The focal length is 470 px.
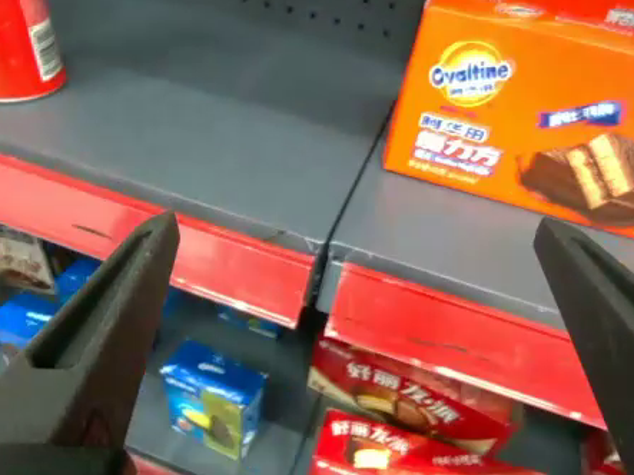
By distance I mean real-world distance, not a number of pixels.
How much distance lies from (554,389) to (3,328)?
1.757ft

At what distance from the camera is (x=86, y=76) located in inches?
13.92

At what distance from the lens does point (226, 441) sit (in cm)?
54.0

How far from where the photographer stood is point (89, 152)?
0.923ft

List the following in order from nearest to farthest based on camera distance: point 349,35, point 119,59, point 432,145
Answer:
point 432,145 < point 119,59 < point 349,35

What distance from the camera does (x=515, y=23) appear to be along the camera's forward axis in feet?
0.75

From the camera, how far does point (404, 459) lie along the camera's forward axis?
1.553 ft

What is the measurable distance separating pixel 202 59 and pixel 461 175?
9.72 inches

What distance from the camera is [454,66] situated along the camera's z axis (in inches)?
9.77

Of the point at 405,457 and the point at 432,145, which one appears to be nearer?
the point at 432,145

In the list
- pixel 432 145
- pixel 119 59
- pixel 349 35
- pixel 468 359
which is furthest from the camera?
pixel 349 35

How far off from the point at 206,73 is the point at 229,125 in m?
0.08

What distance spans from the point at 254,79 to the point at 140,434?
1.445 feet

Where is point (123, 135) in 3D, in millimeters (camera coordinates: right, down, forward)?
(-123, -66, 300)

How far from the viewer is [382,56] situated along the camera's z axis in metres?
0.46

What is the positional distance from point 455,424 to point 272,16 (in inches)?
19.93

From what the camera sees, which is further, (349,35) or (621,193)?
(349,35)

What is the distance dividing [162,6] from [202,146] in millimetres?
270

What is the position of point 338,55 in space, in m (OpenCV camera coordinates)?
(0.021, -0.174, 0.445)

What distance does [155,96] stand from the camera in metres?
0.34

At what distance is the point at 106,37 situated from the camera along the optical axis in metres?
0.41

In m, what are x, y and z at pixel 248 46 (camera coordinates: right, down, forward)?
(-0.063, -0.177, 0.433)

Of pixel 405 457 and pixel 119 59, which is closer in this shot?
pixel 119 59
